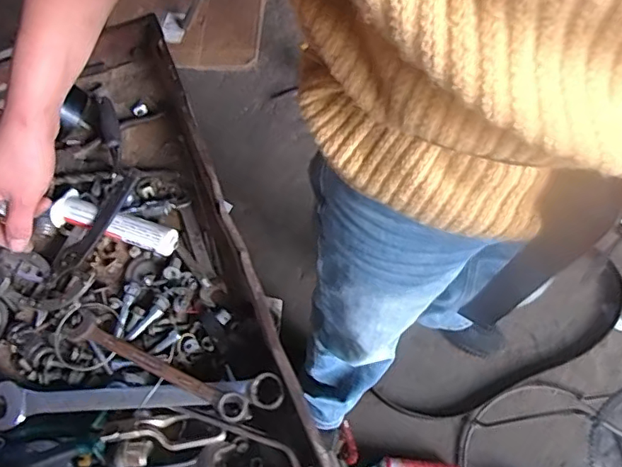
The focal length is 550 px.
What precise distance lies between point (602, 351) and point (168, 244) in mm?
1092

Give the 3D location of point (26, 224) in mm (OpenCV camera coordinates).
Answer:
(-241, -8, 444)

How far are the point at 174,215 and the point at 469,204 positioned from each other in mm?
354

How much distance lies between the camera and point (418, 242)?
50.9cm

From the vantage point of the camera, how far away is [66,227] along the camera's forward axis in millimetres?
616

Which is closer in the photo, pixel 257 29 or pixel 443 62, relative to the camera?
pixel 443 62

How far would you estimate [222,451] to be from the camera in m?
0.51

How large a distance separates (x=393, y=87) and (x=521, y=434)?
106.3 cm

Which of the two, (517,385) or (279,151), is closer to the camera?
(517,385)

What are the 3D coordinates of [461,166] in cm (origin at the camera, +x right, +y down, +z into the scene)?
(10.5, -4.7, 39.7)

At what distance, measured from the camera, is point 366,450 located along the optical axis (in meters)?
1.14

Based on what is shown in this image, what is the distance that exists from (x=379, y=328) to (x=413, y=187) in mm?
328

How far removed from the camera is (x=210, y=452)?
0.50 meters

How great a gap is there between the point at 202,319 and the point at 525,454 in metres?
0.89

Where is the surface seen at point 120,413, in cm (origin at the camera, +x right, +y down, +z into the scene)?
(-18.6, 17.5, 51.8)

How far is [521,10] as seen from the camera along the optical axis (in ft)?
0.73

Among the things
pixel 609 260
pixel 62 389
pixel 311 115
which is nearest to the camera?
pixel 311 115

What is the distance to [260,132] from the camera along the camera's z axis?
4.981 ft

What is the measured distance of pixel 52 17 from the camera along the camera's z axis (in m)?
0.38

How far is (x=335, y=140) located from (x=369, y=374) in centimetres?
62.4

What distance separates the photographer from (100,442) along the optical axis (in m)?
0.49

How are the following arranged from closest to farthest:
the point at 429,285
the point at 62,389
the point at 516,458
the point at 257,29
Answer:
the point at 62,389 → the point at 429,285 → the point at 516,458 → the point at 257,29

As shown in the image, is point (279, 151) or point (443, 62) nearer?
point (443, 62)
